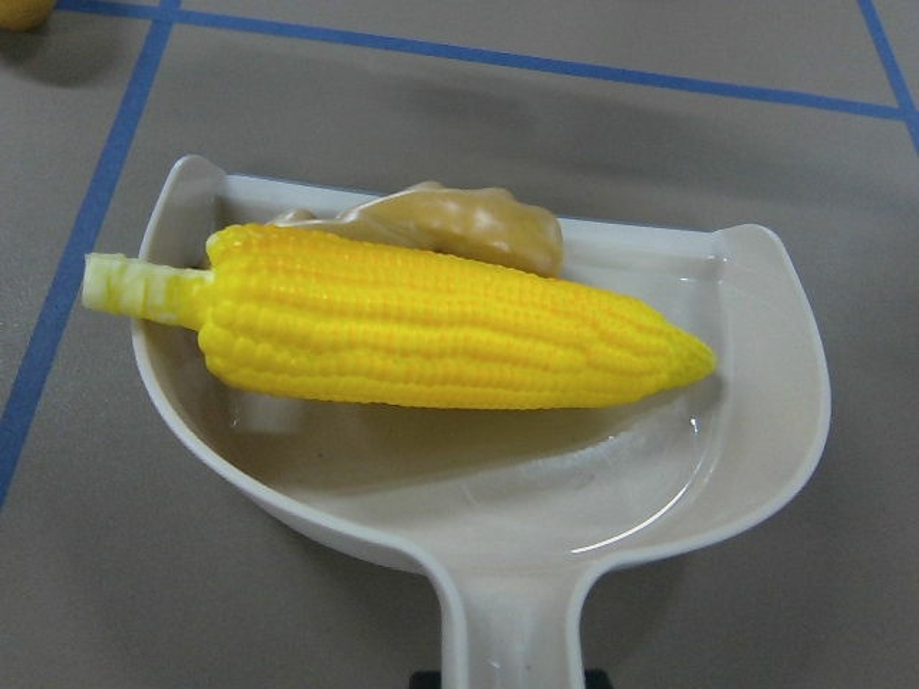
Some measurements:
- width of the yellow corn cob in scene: 47 millimetres.
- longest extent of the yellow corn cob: 209 millimetres.
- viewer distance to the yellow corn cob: 182 millimetres.
